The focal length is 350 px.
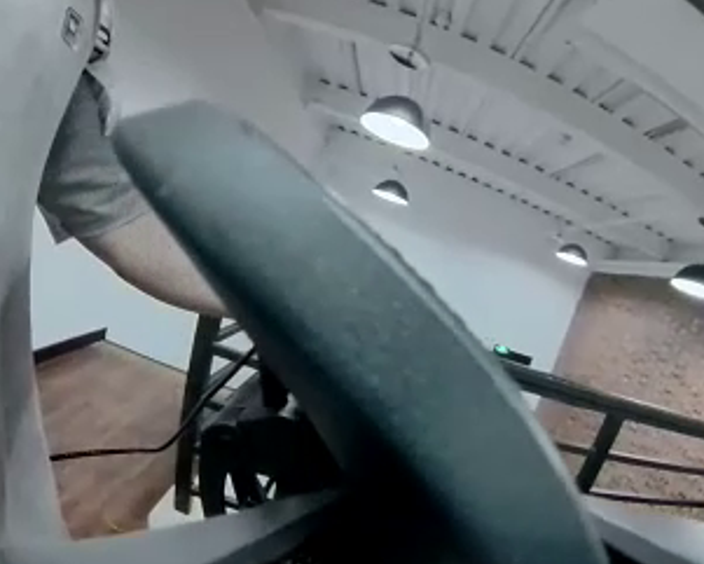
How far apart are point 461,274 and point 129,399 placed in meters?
5.450

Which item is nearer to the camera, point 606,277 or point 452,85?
point 452,85

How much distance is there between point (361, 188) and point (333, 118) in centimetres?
126.9

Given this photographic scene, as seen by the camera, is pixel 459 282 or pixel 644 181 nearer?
pixel 644 181

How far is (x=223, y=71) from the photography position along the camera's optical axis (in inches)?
108.81

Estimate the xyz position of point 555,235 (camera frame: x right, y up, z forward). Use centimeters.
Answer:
(369.7, 96.3, 582.3)

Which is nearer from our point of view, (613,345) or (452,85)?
(452,85)

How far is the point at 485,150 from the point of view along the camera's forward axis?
434.5 cm

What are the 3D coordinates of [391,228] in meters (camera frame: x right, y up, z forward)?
(0.682, 0.963, 6.316)

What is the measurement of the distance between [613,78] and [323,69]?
10.671 feet

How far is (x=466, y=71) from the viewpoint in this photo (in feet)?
8.175

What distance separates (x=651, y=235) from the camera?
13.848ft

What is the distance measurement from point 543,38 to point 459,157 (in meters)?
2.403

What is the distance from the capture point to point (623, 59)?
149.4 cm

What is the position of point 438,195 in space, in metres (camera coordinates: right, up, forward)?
(1.477, 1.563, 6.124)

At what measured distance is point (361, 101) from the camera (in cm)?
446.9

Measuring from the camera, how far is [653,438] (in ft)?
10.507

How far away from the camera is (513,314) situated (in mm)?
6145

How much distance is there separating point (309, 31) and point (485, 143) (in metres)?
2.479

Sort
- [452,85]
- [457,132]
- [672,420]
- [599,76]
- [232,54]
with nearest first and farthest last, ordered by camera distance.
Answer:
[672,420]
[599,76]
[232,54]
[452,85]
[457,132]

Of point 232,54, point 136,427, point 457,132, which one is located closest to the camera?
point 136,427

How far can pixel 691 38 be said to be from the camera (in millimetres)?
1043

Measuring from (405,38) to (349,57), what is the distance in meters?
1.275
